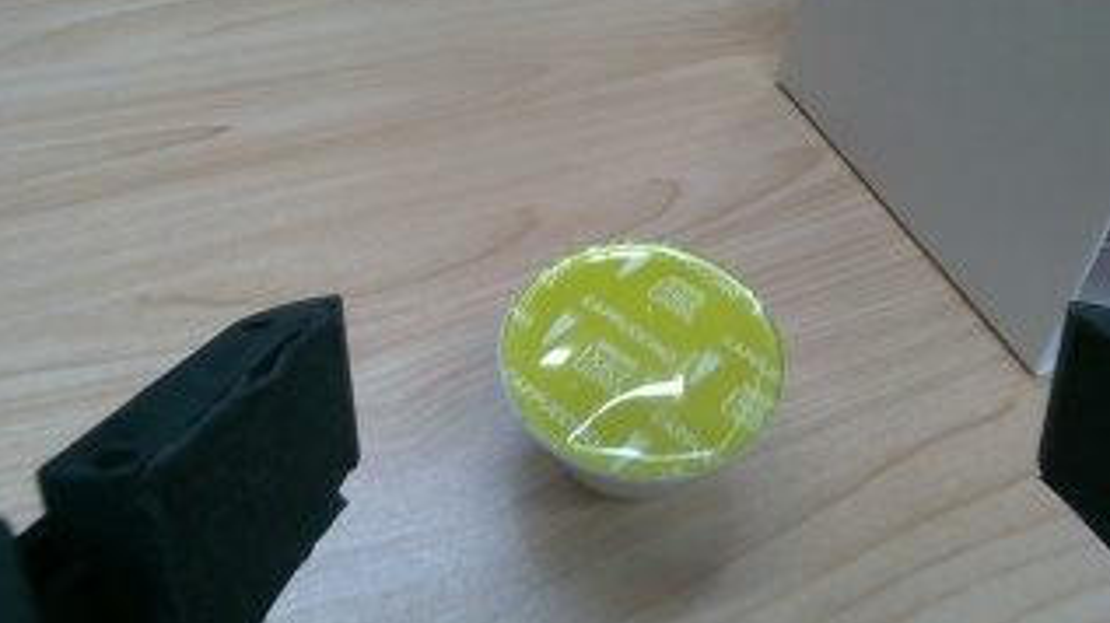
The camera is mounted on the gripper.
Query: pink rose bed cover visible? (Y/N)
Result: N
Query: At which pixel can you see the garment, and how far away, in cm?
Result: I don't see the garment anywhere in the frame.
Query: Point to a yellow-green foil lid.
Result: (642, 358)
